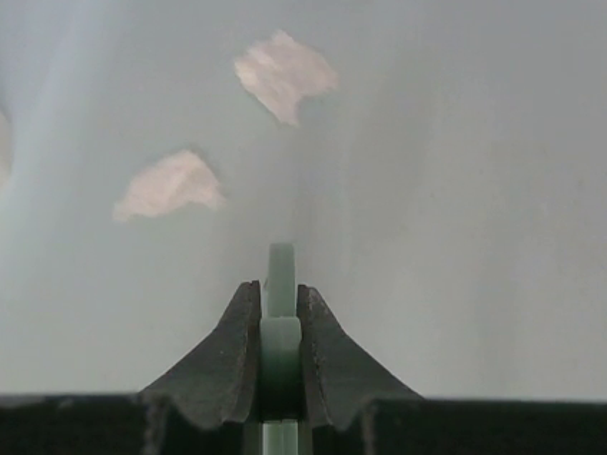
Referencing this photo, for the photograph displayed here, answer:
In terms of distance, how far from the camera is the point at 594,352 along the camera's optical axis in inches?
14.59

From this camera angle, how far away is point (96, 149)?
0.526m

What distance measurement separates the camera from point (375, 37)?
1.682ft

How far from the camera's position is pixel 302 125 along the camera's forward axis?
1.605 ft

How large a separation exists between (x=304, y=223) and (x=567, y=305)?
20.0cm

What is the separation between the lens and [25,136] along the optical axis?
21.76 inches

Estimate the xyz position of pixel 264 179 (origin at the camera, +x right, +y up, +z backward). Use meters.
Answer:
(-0.034, 0.040, -0.475)

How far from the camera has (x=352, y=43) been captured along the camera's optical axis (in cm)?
51.5

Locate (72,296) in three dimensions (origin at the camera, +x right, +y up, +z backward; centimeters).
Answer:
(-19.6, -5.9, -46.7)

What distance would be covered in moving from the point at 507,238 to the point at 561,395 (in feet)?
0.375

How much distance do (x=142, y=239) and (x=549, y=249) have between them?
32.1 centimetres

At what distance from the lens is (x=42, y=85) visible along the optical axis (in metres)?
0.576

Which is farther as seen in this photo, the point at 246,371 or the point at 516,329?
the point at 516,329

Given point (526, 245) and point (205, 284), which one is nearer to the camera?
point (526, 245)

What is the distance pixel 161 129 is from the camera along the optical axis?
0.520 m

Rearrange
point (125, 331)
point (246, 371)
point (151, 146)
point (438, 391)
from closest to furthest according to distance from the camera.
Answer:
point (246, 371) → point (438, 391) → point (125, 331) → point (151, 146)

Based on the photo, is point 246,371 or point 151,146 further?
point 151,146

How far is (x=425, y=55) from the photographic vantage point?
494 mm

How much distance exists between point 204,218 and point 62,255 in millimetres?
134

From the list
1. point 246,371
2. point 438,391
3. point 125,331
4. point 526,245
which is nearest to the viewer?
point 246,371

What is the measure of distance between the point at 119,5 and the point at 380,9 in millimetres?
283

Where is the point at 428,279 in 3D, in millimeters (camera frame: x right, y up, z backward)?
(91, -38, -412)

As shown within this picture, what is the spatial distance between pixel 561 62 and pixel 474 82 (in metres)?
0.071
